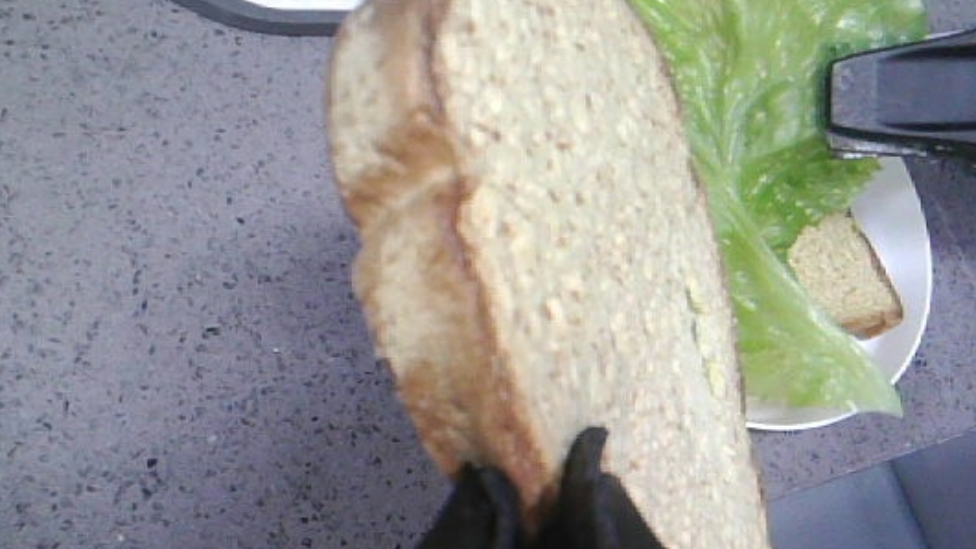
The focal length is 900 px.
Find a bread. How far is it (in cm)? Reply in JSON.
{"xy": [835, 264], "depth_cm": 34.3}
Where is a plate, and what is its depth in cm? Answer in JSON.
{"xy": [888, 212], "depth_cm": 37.8}
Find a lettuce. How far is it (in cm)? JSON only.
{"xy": [750, 10], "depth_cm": 31.0}
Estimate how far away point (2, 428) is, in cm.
23.6
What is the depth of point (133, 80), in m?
0.285
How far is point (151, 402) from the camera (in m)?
0.252
